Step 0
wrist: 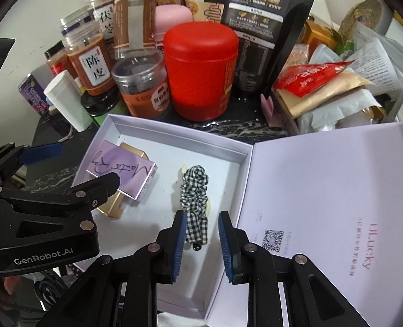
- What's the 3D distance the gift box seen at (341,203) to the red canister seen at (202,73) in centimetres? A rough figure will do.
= 21
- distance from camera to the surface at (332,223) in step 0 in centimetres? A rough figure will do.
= 9
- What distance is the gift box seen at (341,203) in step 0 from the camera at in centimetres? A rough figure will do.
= 10
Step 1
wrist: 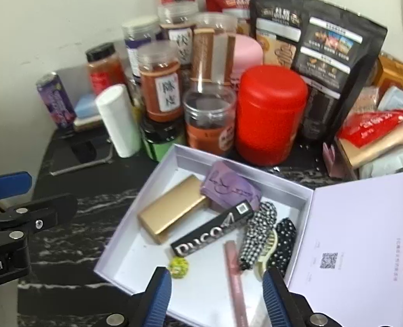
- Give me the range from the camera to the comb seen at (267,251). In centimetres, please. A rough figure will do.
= 29
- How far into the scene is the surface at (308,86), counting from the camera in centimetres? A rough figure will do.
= 36
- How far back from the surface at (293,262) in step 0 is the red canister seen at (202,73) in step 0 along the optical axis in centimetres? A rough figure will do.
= 13
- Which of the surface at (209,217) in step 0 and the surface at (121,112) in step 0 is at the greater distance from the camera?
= surface at (121,112) in step 0
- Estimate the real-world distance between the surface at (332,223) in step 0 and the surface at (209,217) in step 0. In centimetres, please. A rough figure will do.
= 16
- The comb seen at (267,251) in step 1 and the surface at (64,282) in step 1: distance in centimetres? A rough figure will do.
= 31
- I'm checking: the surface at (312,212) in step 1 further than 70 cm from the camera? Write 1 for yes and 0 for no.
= 0
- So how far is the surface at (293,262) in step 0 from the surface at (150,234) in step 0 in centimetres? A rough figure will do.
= 20
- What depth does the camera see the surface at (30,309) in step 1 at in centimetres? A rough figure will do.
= 27
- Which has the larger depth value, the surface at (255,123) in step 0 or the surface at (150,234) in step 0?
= surface at (255,123) in step 0
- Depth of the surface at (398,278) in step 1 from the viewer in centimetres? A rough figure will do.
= 14
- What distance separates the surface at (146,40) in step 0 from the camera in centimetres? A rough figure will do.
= 16
